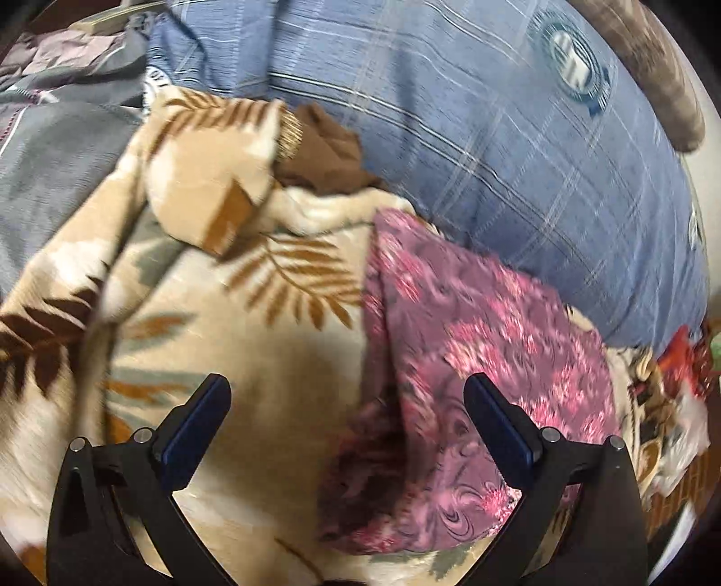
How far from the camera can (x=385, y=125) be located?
243 millimetres

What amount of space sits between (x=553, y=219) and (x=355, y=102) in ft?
0.926

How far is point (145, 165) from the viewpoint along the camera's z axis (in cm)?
12.2

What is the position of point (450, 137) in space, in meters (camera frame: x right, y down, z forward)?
(0.107, -0.168, 0.245)

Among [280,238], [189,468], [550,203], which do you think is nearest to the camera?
[189,468]

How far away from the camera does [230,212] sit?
16.0cm

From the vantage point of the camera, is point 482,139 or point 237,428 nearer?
point 237,428

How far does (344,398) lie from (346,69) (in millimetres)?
297

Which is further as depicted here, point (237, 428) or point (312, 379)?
point (312, 379)

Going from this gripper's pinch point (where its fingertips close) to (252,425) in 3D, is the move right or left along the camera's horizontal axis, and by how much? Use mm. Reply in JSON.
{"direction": "left", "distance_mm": 54}

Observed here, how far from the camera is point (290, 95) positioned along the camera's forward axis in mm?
223

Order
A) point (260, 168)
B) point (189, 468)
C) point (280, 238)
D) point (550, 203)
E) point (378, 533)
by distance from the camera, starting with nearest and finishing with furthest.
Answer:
point (189, 468)
point (378, 533)
point (260, 168)
point (280, 238)
point (550, 203)

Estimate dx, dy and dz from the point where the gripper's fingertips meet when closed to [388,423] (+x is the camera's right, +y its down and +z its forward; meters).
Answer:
(0.024, 0.043, 0.026)

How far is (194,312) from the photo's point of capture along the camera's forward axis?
155 millimetres

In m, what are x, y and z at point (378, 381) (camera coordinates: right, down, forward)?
(0.018, 0.055, 0.173)

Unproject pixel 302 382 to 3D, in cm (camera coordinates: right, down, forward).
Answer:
(-2.9, 5.3, 16.2)

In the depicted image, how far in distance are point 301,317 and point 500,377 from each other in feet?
0.501

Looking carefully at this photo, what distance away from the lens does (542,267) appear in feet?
1.074

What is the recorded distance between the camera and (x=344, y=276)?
0.222 m

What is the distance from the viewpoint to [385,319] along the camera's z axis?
0.195 metres

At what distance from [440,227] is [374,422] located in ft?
0.799

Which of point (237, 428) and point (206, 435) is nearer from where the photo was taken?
point (206, 435)

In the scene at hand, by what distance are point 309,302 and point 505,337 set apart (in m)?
0.161

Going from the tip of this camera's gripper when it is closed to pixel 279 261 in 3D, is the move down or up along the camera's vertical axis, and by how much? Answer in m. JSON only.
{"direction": "up", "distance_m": 0.060}

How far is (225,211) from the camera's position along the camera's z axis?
158 mm

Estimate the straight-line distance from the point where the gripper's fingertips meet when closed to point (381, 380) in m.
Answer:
0.051

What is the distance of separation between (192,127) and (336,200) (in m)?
0.133
